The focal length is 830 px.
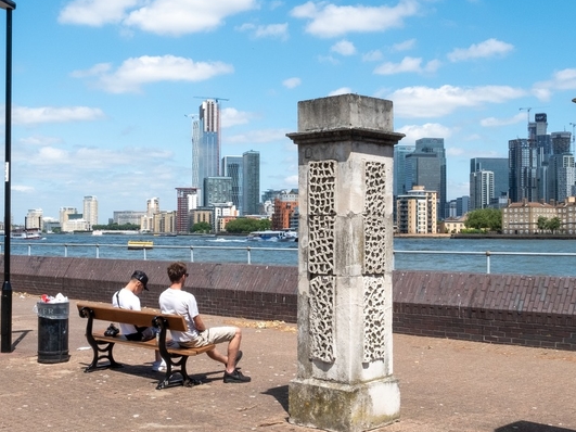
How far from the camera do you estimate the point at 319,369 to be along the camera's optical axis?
23.9 feet

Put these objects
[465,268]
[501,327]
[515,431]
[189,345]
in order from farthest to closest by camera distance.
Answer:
[465,268] > [501,327] > [189,345] > [515,431]

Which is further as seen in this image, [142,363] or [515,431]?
[142,363]

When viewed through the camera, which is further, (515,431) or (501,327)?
(501,327)

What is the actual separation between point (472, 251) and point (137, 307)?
4791 mm

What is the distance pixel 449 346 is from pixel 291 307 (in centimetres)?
366

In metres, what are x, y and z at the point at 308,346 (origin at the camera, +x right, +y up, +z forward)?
(0.18, -1.17, 7.41)

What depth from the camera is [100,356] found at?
11.5 meters

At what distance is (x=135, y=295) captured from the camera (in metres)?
10.7

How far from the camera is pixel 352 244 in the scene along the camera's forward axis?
282 inches

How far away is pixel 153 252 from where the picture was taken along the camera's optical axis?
72.9ft

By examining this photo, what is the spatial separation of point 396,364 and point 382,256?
331 cm

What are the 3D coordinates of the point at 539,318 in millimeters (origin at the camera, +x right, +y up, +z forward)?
(3422, -1396, 11278)

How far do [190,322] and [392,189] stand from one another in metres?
3.07

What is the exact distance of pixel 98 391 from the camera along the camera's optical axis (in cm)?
898

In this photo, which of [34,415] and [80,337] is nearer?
[34,415]

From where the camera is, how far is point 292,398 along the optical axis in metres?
7.35

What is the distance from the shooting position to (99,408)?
318 inches

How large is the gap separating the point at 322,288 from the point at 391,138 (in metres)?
1.49

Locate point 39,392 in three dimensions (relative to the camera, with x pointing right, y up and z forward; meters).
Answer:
(-2.67, -1.90, 8.88)

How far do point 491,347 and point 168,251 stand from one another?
888 centimetres

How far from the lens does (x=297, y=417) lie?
24.0ft

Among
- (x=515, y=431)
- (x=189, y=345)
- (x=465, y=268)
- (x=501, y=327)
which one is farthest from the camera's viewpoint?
(x=465, y=268)
